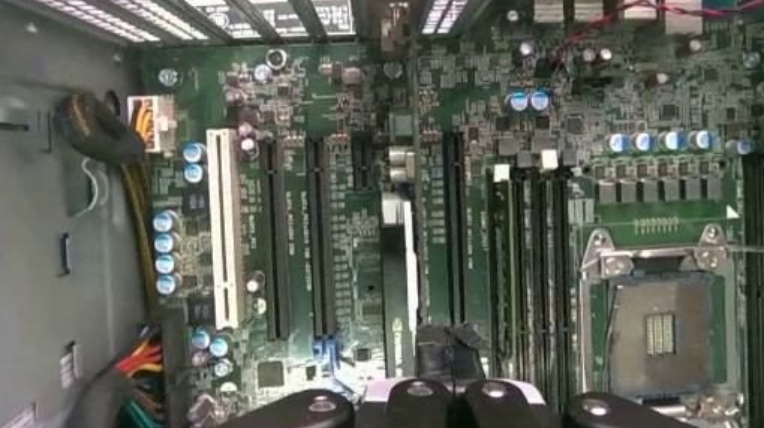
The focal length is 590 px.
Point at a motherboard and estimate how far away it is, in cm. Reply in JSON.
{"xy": [498, 183], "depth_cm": 25.7}
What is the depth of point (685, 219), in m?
0.278
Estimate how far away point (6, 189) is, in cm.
17.4
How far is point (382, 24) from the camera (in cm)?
22.6
